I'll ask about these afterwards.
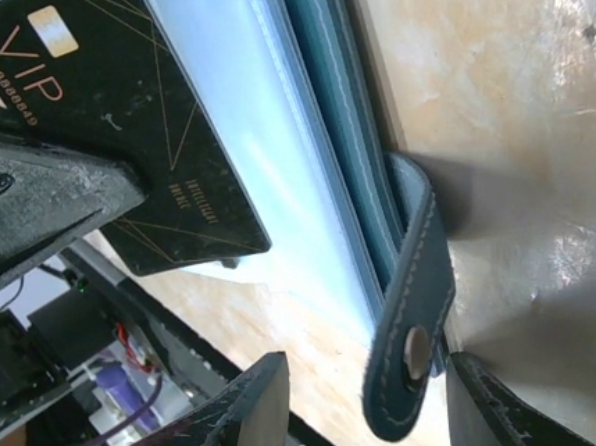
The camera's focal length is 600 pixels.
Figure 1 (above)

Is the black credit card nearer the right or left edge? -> left
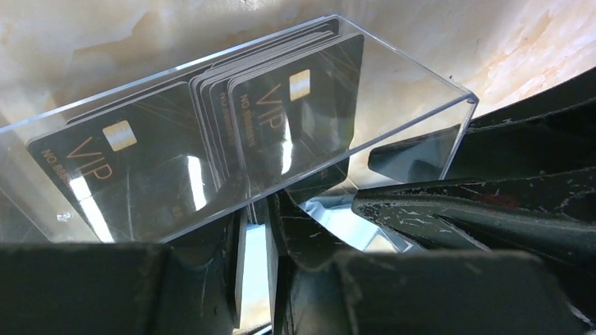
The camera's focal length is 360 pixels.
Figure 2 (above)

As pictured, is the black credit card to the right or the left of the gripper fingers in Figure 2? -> left
